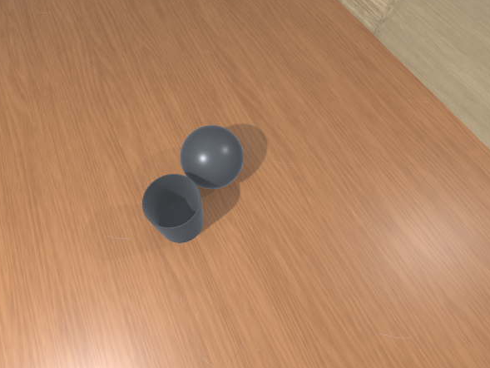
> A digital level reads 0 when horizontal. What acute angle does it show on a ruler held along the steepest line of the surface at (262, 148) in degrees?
0°
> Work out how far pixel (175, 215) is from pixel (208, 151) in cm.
8.9 centimeters
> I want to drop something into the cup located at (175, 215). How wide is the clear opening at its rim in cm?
5.5 centimeters
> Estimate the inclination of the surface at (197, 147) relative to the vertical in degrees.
66°
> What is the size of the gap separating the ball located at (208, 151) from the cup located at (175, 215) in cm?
1.0 centimeters
